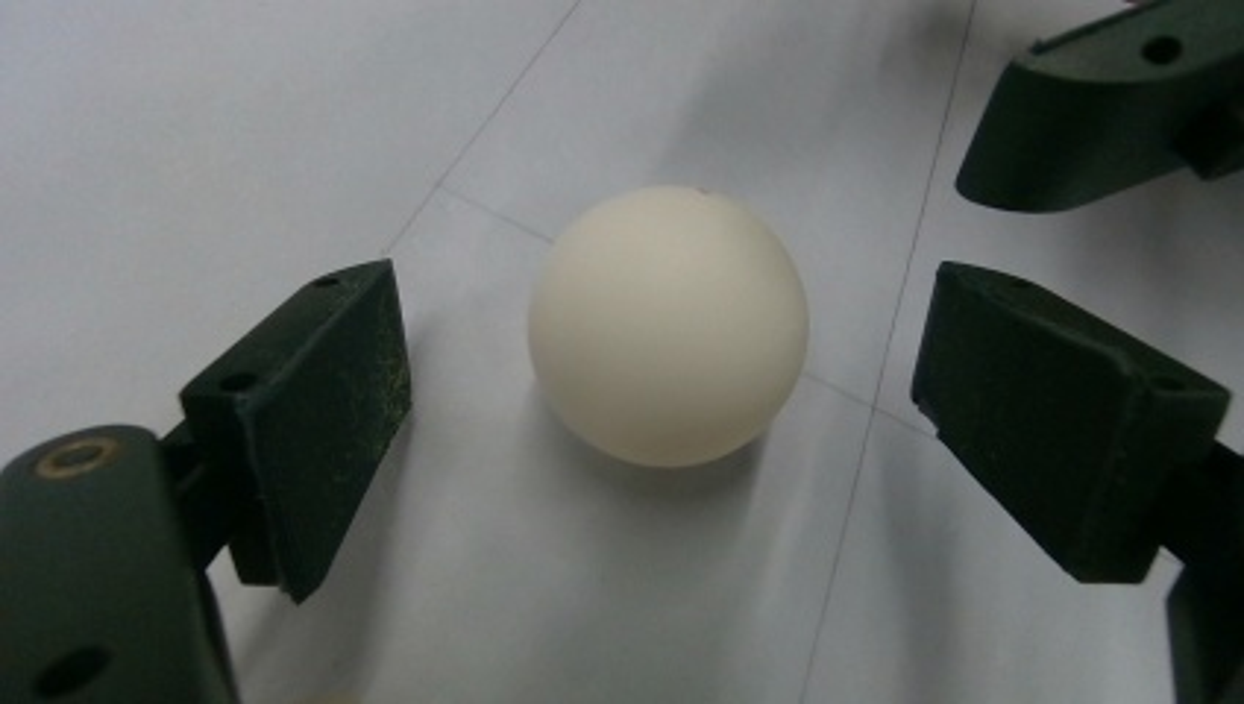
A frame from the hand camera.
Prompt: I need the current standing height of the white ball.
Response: It's 3.9 cm tall.

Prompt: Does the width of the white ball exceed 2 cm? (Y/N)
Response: Y.

